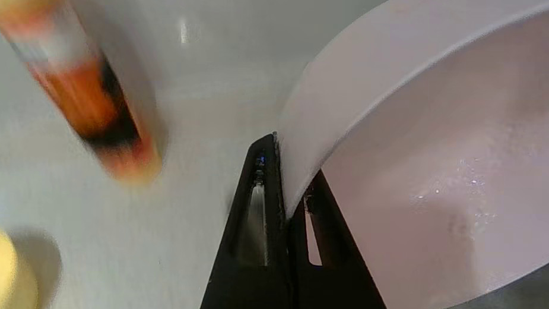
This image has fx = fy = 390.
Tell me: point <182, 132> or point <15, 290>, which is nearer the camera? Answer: Point <15, 290> is closest.
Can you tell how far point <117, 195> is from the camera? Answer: Approximately 358 mm.
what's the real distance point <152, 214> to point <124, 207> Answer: Somewhere around 32 mm.
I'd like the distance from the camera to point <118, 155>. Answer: 322 mm from the camera.
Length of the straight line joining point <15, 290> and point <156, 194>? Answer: That's roughly 138 mm.
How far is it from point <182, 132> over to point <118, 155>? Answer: I get 97 mm.
